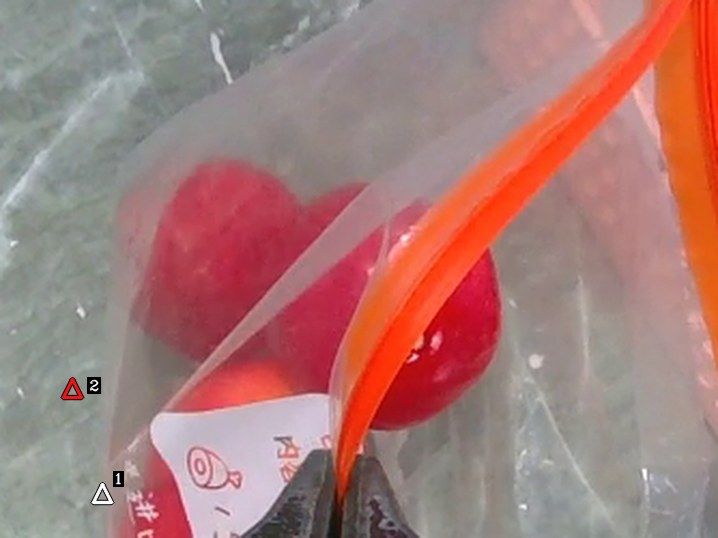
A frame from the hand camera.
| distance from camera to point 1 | 0.320 m |
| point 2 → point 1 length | 0.042 m |
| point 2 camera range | 0.326 m |
